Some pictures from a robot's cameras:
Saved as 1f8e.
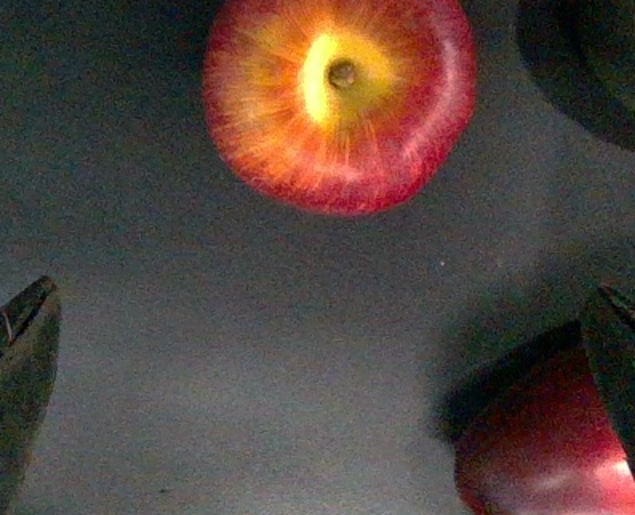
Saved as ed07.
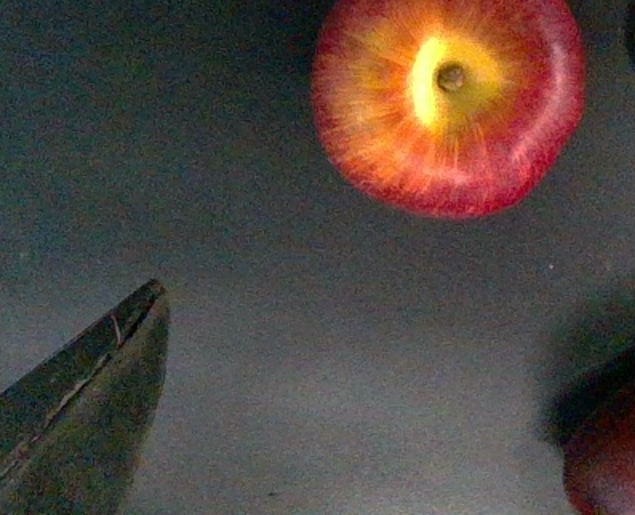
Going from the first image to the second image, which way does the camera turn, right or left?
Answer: Left.
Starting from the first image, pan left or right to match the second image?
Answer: Left.
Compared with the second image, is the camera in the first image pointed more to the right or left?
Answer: Right.
